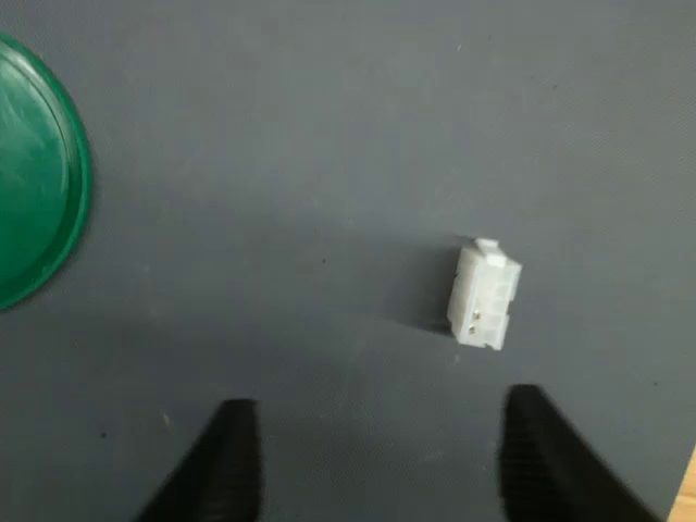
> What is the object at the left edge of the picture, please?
A round green lid.
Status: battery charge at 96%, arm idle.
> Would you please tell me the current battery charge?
96%.
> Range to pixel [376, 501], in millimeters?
199 millimeters
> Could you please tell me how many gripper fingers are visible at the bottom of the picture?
Two gripper fingers.
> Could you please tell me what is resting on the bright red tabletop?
The surface is actually dark grey rather than bright red, with a small connector piece resting on it.
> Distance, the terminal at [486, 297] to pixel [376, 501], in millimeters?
71 millimeters
